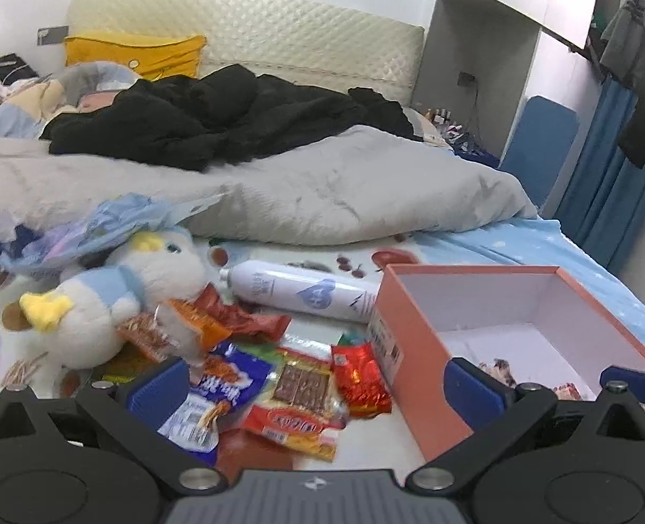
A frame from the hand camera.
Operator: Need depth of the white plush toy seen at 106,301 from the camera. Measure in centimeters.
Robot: 36.0cm
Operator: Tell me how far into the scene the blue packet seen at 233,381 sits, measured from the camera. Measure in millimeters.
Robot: 407mm
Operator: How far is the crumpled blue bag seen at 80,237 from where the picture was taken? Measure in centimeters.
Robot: 39.9cm
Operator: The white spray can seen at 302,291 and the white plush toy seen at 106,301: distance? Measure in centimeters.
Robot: 24.9cm
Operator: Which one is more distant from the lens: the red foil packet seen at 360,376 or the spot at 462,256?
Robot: the spot at 462,256
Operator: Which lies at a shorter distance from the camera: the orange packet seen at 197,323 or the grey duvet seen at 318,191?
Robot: the orange packet
